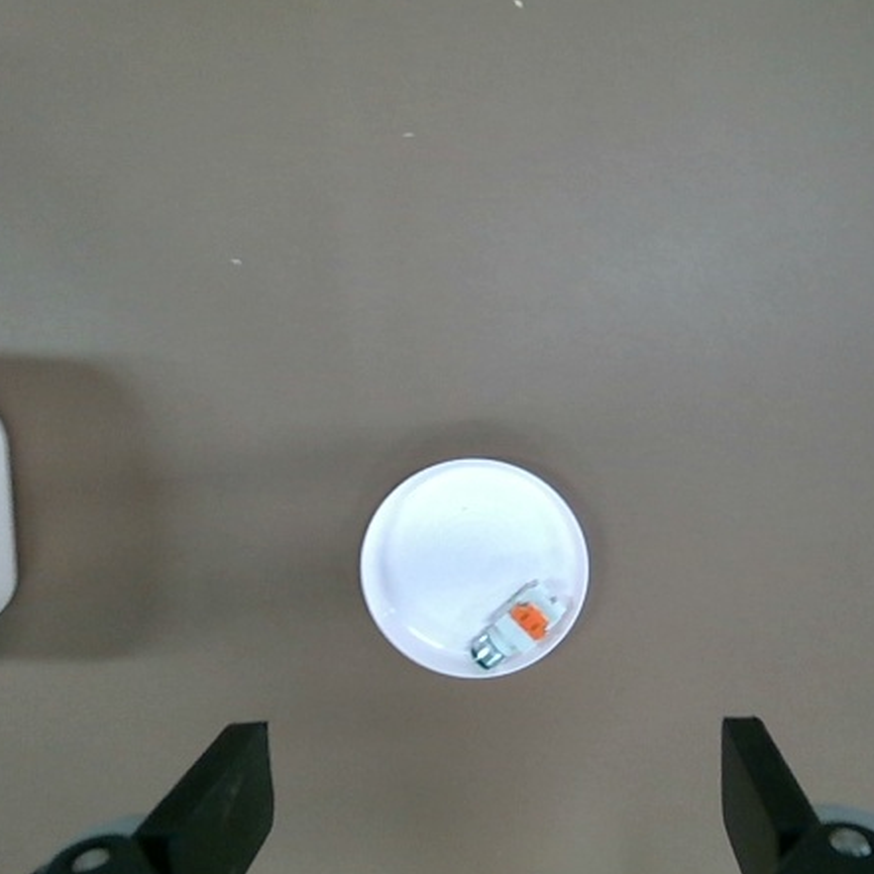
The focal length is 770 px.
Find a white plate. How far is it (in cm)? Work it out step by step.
Location: (470, 530)
Edges: (361, 568), (587, 568)
Size in the image = 587 − 361 = 226 px
Actual size ≈ 18.4 cm
Distance from the camera = focal length × actual size / size in the image = 770 × 18.4 / 226 = 62.7 cm
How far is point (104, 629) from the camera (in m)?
0.644
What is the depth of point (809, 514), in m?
0.642
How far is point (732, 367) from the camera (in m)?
0.624
